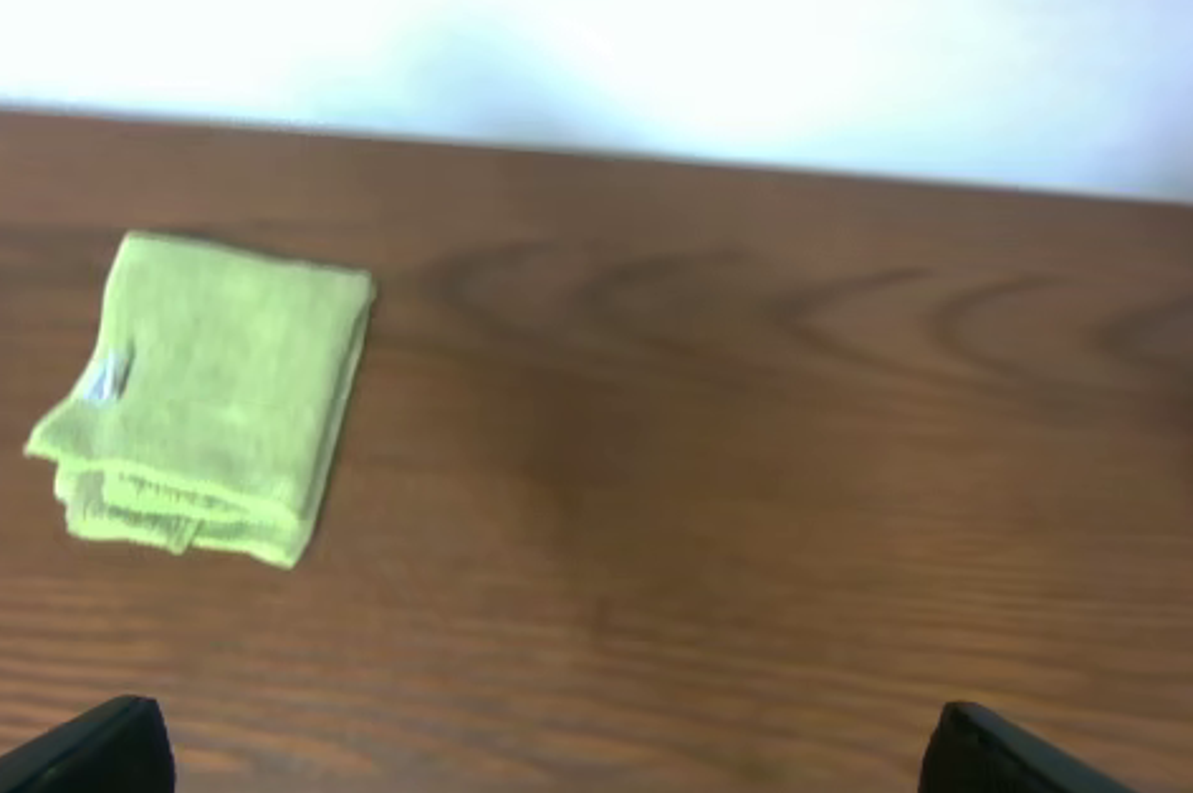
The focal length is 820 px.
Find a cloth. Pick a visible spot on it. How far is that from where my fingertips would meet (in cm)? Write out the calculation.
Where the fingertips would meet: at (530, 741), depth ≈ 9.5 cm
Cloth: at (188, 438), depth ≈ 37.7 cm
Forward = object depth - fingertip depth = 37.7 - 9.5 = 28.2 cm
Right of the fingertips ≈ -16.0 cm
Down from the fingertips ≈ -4.0 cm
Distance = √(forward² + right² + down²) = √(28.2² + (-16.0)² + (-4.0)²) = 32.7 cm
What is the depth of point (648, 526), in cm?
42.3
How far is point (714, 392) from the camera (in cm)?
45.5
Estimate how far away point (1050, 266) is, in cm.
50.9
